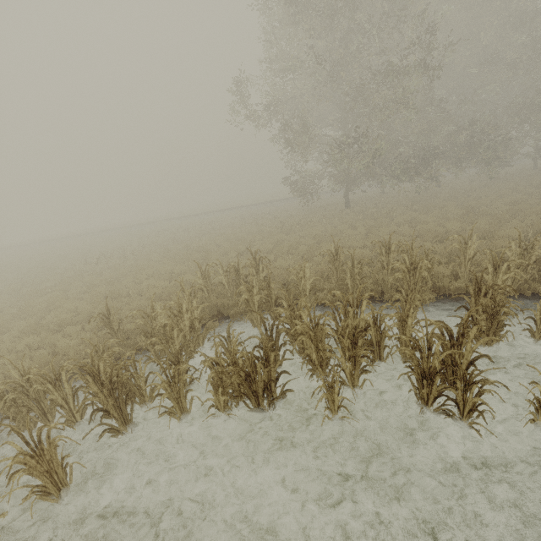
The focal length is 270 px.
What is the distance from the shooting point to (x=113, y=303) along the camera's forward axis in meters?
10.1

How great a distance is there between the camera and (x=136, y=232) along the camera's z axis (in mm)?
30047

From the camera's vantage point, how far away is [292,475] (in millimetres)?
4301

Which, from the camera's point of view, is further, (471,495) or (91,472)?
(91,472)

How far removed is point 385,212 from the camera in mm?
17328

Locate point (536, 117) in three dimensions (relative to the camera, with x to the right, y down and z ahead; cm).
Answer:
(1817, -1043, 1848)

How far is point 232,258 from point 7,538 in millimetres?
11102

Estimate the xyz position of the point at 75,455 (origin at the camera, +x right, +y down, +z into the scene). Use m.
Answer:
(-3.62, 3.44, 5.03)

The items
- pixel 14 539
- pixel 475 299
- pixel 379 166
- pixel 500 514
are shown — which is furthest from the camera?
pixel 379 166

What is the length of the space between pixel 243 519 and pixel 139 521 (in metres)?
1.55

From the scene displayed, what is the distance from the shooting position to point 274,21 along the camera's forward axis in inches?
711

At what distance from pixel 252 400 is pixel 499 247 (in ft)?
30.5

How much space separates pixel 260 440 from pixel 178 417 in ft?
5.42

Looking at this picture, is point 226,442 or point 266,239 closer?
point 226,442

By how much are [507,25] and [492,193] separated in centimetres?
1228

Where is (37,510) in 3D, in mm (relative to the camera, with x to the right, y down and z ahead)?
(-3676, 3783, 4270)

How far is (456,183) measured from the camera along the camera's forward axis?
2622 centimetres

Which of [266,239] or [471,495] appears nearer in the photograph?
[471,495]

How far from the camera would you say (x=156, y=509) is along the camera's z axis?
13.5ft

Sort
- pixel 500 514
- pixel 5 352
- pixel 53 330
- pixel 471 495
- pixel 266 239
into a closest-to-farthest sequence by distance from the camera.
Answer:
pixel 500 514 → pixel 471 495 → pixel 5 352 → pixel 53 330 → pixel 266 239

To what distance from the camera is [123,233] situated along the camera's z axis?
31812mm

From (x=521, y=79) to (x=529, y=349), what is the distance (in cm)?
2668

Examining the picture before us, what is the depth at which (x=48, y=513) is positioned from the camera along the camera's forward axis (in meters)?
4.21
